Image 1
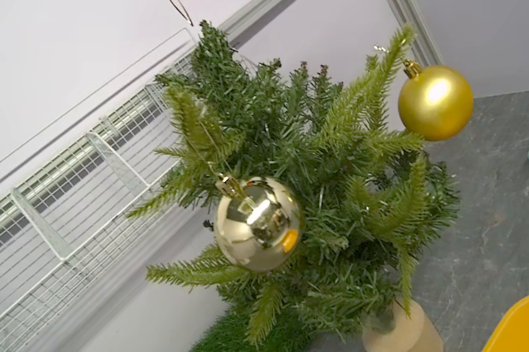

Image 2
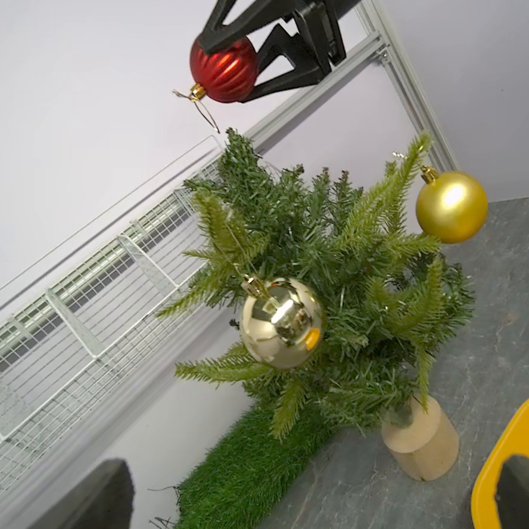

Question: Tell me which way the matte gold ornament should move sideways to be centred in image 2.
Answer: left

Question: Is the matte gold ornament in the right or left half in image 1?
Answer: right

